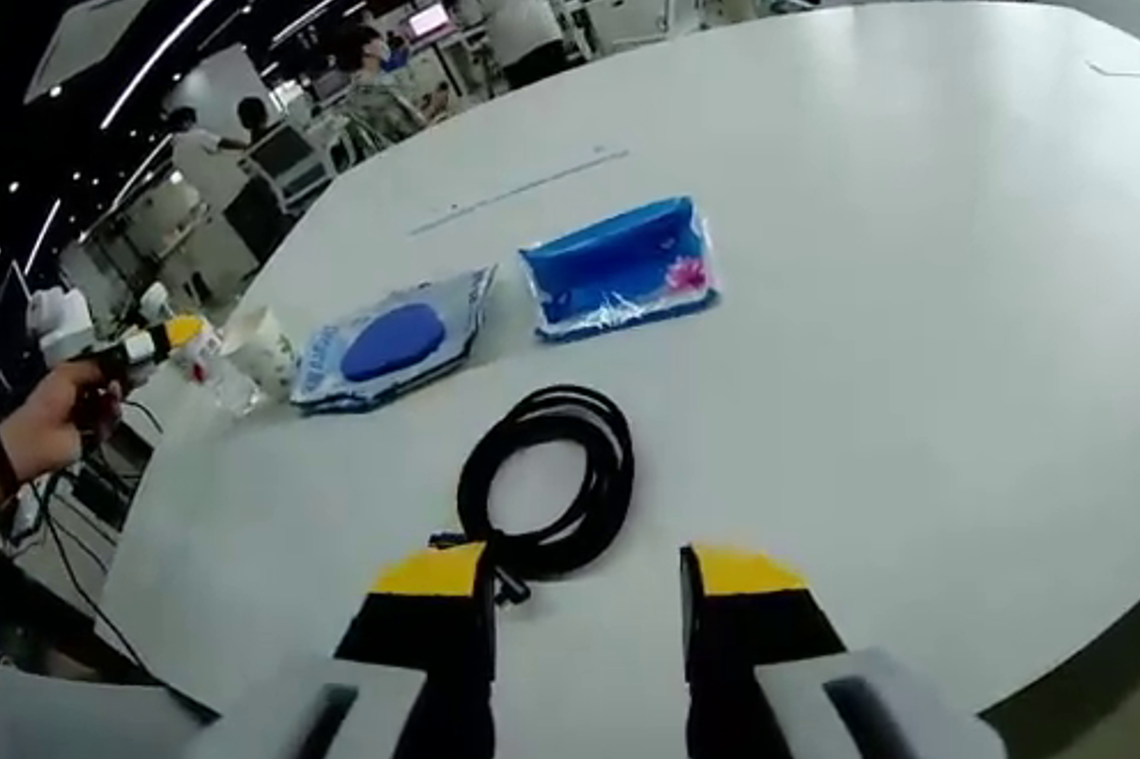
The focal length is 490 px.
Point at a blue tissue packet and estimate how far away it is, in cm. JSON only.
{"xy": [633, 270], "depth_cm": 34.6}
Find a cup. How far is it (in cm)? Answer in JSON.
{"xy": [256, 346], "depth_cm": 38.5}
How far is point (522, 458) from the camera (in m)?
0.28
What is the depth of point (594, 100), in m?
0.74
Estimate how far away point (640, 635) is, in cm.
18.3
